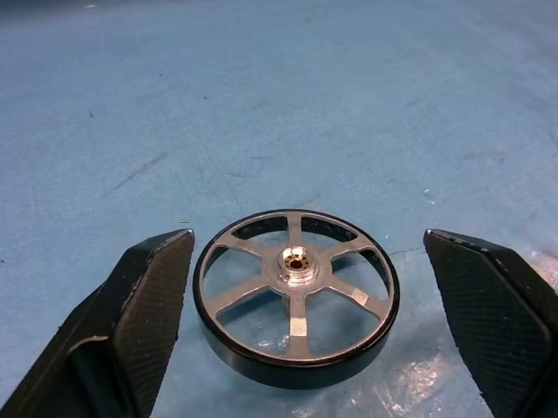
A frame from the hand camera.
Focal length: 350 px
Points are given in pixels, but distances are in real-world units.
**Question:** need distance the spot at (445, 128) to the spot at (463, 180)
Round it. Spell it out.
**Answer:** two inches

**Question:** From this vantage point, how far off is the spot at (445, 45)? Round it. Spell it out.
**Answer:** thirteen inches

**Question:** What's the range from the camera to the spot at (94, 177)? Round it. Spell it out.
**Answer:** eight inches

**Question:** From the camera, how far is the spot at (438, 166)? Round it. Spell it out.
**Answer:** nine inches

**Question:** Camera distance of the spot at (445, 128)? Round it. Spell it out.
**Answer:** ten inches

